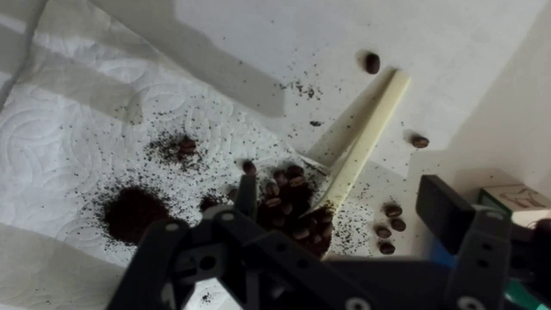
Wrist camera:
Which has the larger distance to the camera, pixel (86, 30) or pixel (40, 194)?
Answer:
pixel (40, 194)
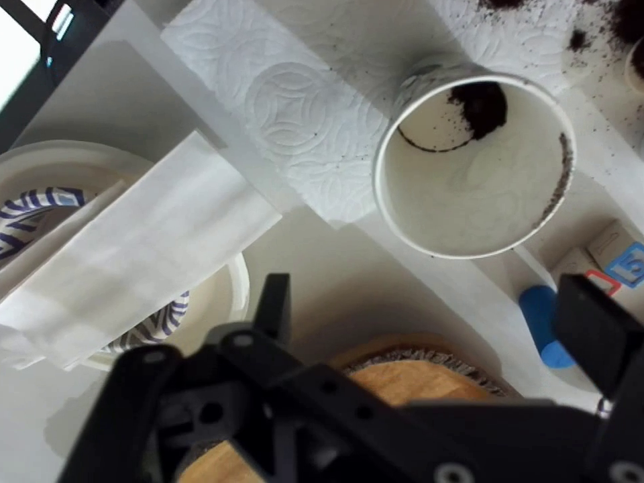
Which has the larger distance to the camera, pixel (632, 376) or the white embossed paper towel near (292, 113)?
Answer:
white embossed paper towel near (292, 113)
